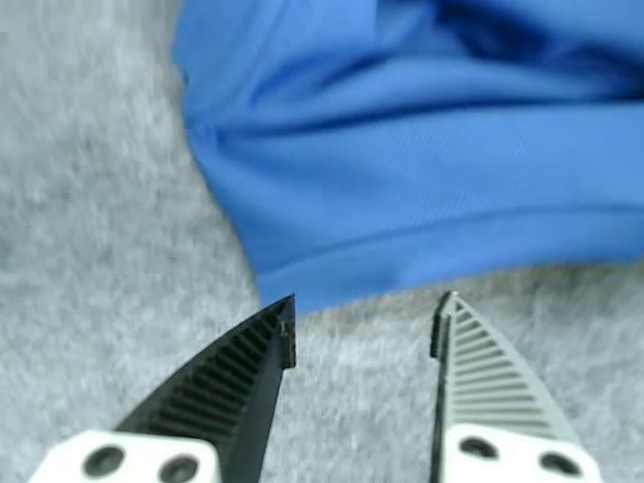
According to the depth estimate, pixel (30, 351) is 158 millimeters from the camera.
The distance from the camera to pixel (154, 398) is 89 millimeters.
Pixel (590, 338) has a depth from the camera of 167 millimeters.
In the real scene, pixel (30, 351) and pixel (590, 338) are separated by 198 millimeters, point to point.
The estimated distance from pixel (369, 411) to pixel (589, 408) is 82 millimeters.
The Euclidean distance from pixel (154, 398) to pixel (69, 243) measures 91 millimeters.
